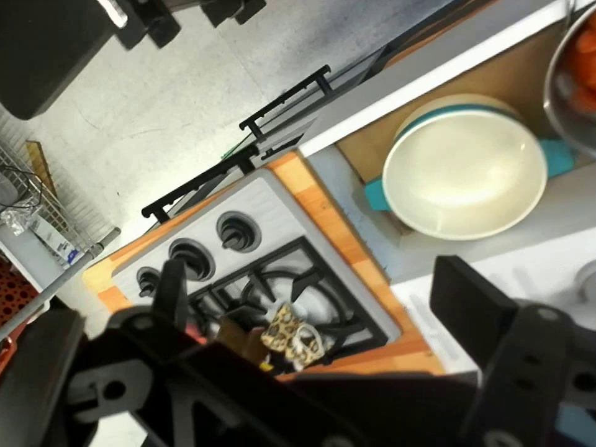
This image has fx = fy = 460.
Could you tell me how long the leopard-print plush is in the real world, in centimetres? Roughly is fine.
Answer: 6
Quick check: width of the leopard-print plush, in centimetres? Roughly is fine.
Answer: 4
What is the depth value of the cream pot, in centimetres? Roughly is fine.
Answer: 43
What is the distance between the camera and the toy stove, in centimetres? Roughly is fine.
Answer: 43
